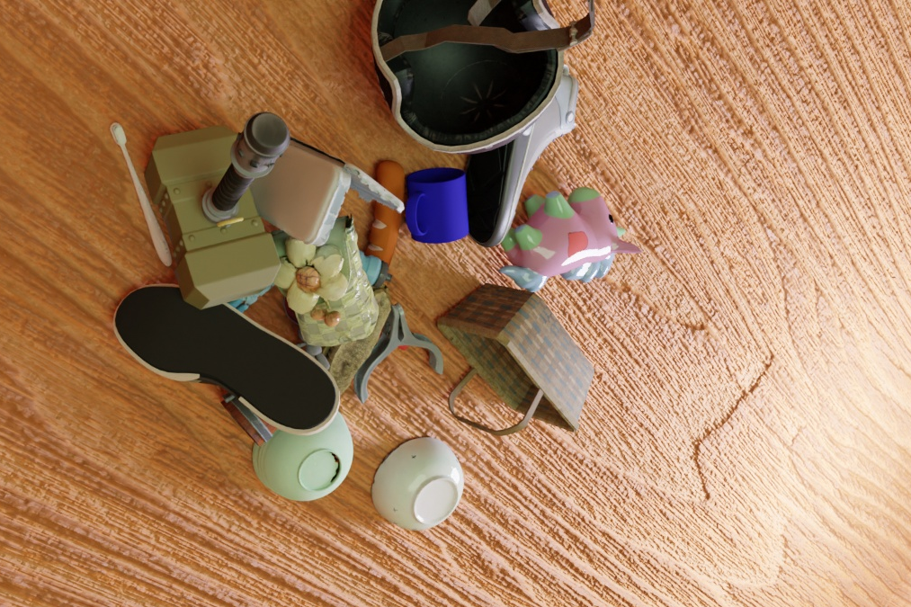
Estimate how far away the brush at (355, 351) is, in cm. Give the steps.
Edge pixels: (387, 288), (332, 378)
Physical size parallel to the image plane: about 14.7 cm
Size in pixels = sqrt((387 - 332)^2 + (378 - 288)^2) = 105 px
Focal length: about 830 px
Distance from the camera = focal length * physical size / size in pixels = 830 * 14.7 / 105 = 116.2 cm
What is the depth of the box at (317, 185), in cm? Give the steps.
Edge pixels: (290, 139), (400, 212)
Physical size parallel to the image plane: about 15.4 cm
Size in pixels = sqrt((400 - 290)^2 + (212 - 139)^2) = 132 px
Distance from the camera = focal length * physical size / size in pixels = 830 * 15.4 / 132 = 96.8 cm
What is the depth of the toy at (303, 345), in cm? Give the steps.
Edge pixels: (285, 311), (330, 366)
Physical size parallel to the image plane: about 9.6 cm
Size in pixels = sqrt((330 - 285)^2 + (366 - 311)^2) = 71 px
Distance from the camera = focal length * physical size / size in pixels = 830 * 9.6 / 71 = 112.2 cm
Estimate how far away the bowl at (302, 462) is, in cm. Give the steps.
Edge pixels: (256, 474), (353, 446)
Physical size parallel to the image plane: about 14.4 cm
Size in pixels = sqrt((353 - 256)^2 + (474 - 446)^2) = 101 px
Distance from the camera = focal length * physical size / size in pixels = 830 * 14.4 / 101 = 118.3 cm
